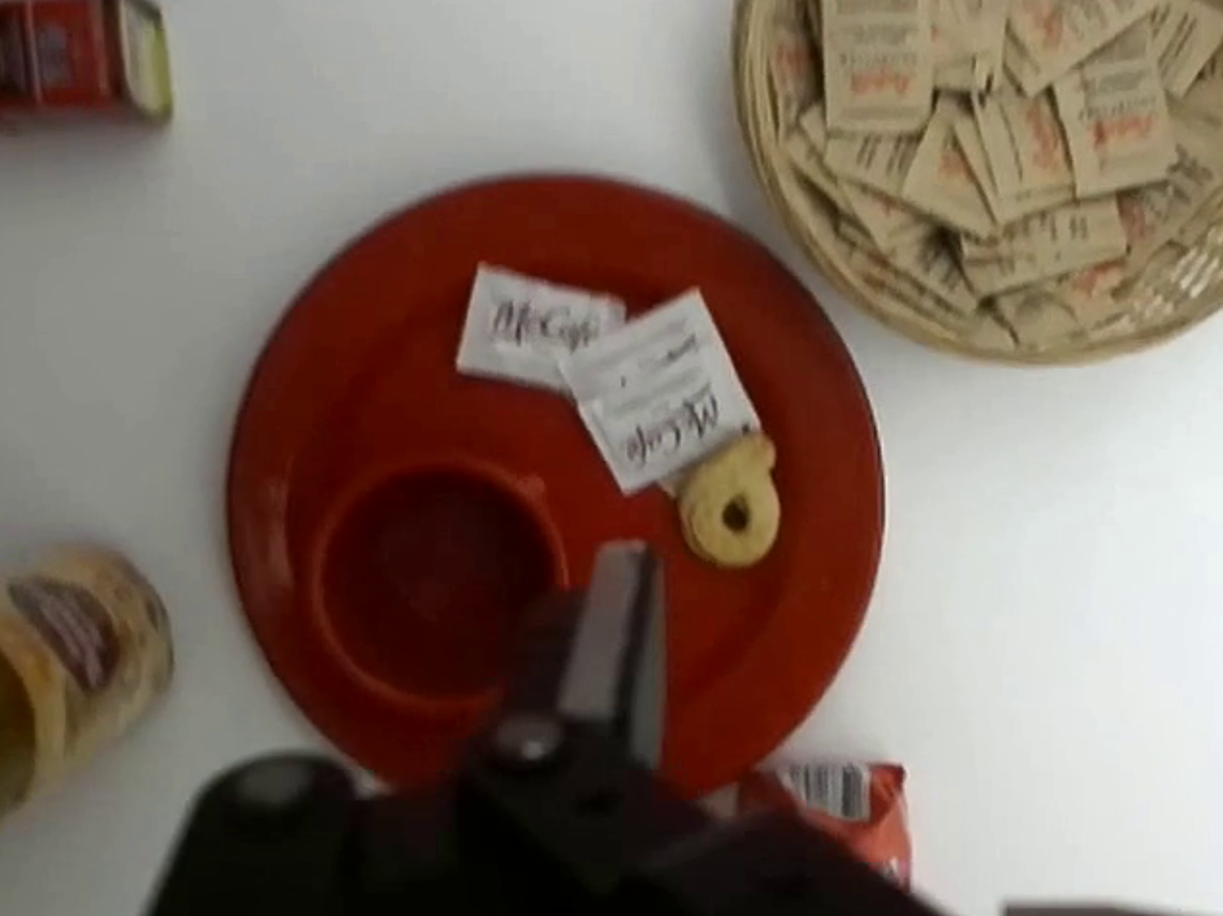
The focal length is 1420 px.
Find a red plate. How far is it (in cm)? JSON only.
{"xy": [429, 458], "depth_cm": 51.1}
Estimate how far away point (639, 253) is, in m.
0.59
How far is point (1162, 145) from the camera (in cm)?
56.1
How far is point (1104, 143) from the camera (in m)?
0.56
